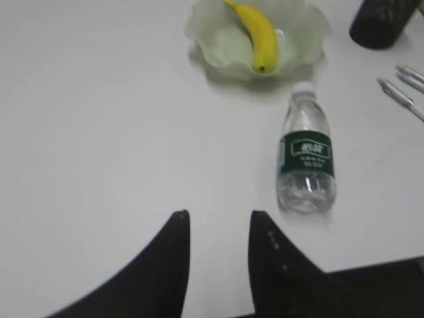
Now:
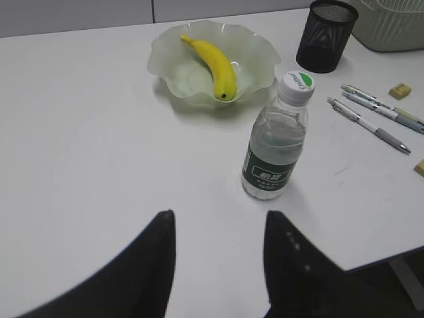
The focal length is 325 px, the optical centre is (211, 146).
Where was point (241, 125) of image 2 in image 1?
[277, 101]
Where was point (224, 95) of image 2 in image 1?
[262, 68]
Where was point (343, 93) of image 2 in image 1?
[397, 73]
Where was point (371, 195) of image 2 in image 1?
[412, 192]
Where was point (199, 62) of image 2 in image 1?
[240, 28]
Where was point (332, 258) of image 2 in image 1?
[358, 254]
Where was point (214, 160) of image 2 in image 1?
[244, 137]
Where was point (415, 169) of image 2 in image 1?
out of view
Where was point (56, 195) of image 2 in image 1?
[85, 156]
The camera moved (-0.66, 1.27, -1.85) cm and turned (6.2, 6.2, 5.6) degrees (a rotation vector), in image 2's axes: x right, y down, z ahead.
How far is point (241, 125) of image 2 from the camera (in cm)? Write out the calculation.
Match in image 1: (277, 101)
Lens distortion: small
Corrected for the turn = (277, 101) rotated by (-6.2, -6.2, -5.6) degrees = (238, 132)
Disparity in y = 132 − 125 = 7 px, too small to triangulate
Depth ≈ 49.6 cm
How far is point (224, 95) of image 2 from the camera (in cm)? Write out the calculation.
Match in image 1: (262, 68)
Lens distortion: small
Corrected for the turn = (262, 68) rotated by (-6.2, -6.2, -5.6) degrees = (220, 102)
Disparity in y = 102 − 95 = 7 px, too small to triangulate
Depth ≈ 46.2 cm
